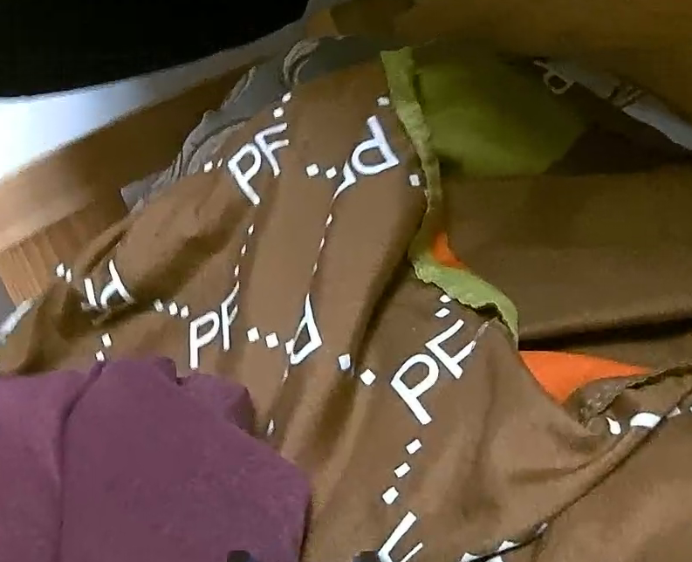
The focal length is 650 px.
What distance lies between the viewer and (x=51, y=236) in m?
0.49

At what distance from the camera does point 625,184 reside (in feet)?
0.79

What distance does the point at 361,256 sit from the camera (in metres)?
0.23

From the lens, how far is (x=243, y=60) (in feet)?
1.78

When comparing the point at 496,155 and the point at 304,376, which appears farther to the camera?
the point at 496,155

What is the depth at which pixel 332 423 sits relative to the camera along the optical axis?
0.21 m

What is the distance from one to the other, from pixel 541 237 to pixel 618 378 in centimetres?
8.4

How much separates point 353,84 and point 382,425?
6.00 inches

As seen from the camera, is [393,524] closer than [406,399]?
Yes

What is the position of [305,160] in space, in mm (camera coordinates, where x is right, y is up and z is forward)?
(-16, 52, 273)

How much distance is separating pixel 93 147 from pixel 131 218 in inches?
8.36

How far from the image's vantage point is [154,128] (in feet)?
1.66

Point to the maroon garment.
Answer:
(87,481)

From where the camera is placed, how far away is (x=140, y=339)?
301 mm

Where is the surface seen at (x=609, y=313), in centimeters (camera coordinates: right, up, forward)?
(8.0, -0.7, 18.7)

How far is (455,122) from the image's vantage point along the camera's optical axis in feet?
0.92

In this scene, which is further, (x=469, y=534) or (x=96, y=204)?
(x=96, y=204)

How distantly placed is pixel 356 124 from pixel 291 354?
3.98 inches
